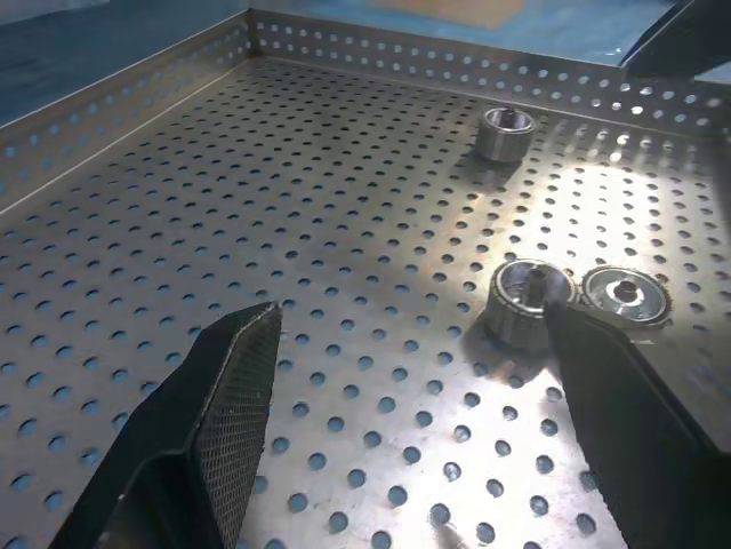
Query: How far away from the viewer does pixel (639, 265) sit? Report lengths in mm. No need to be exact.
Result: 226 millimeters
Query: How far from the camera would you say pixel (111, 182) is? Report lengths in mm. No need to be exact.
Result: 274 millimeters
Query: Is pixel (675, 217) further away from the camera than pixel (375, 519)? Reply YES or NO.
Result: YES
Query: From this vantage point, how far off is pixel (487, 60)? Report lengths in mm. No need to be exact.
Result: 349 millimeters
Query: Work out how far pixel (57, 442) is from the camera's viewpoint. Report lengths in mm. No need to be exact.
Result: 159 millimeters
Query: Work out how far pixel (348, 104) is from the camera's viewpoint. Report lengths in mm. No need to be exact.
Result: 347 millimeters
Query: Not the pixel distance, the real one: how far is pixel (375, 519) from pixel (639, 265)? Report lengths in mm. No need to be exact.
Result: 181 millimeters
